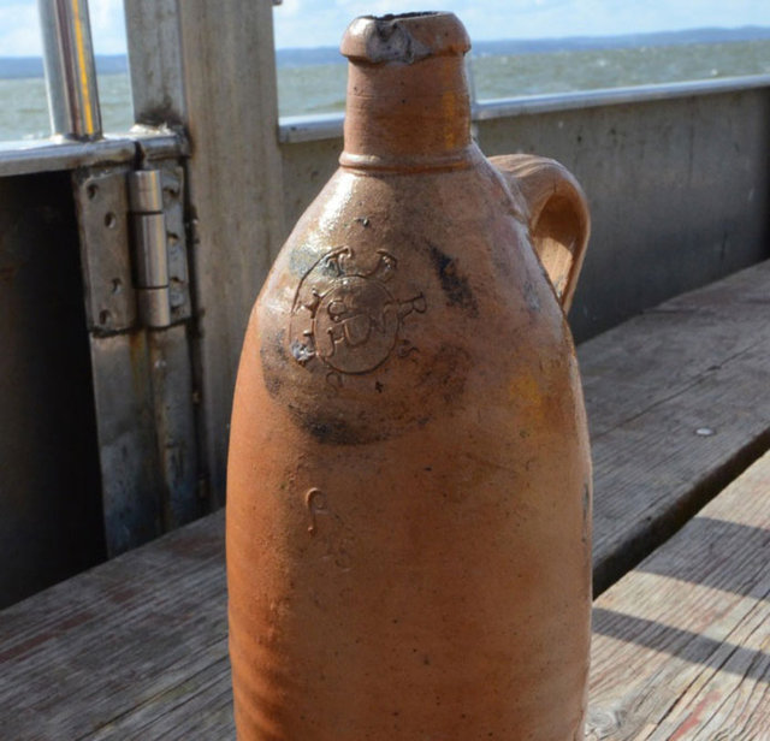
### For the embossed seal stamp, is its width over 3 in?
No

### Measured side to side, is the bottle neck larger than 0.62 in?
Yes

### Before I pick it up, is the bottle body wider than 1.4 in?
Yes

